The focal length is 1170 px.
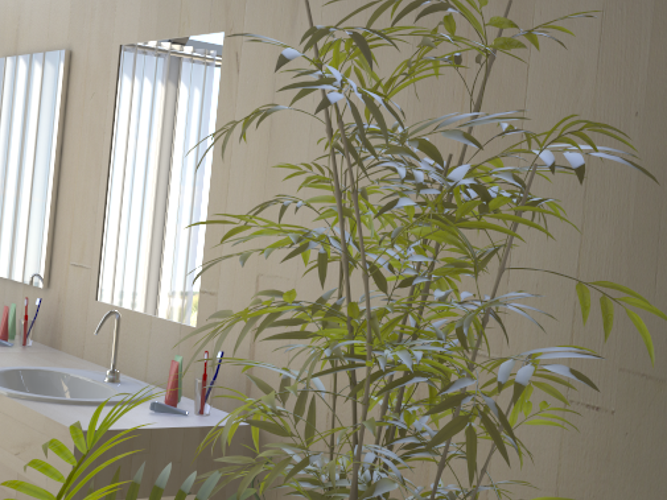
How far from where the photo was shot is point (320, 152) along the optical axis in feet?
9.73

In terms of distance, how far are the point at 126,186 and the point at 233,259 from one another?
0.70 metres

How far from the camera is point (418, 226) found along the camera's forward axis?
180cm

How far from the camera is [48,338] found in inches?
164

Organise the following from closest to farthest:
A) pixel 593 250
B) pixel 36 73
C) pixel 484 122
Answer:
pixel 484 122, pixel 593 250, pixel 36 73

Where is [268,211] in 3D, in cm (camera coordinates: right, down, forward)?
(-17, -10, 313)

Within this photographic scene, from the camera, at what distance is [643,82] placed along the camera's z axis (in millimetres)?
2196

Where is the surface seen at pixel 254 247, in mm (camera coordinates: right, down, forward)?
(-216, -8, 3175)

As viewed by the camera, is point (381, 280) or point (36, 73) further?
point (36, 73)

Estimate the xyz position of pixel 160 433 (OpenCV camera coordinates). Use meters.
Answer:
(-0.43, 0.46, 2.93)

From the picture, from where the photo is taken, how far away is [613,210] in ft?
7.34

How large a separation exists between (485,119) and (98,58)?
2.64m

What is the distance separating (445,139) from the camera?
261cm

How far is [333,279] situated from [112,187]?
49.0 inches

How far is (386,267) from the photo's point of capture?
5.99ft

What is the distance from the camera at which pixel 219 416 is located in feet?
10.4

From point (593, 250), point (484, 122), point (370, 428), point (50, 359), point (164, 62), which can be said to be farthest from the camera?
point (50, 359)

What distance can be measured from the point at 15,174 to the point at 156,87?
1054 millimetres

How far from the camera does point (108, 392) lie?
3.39 m

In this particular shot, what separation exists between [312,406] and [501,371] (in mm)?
506

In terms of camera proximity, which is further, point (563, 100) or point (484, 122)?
point (563, 100)

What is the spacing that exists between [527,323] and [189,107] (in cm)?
150
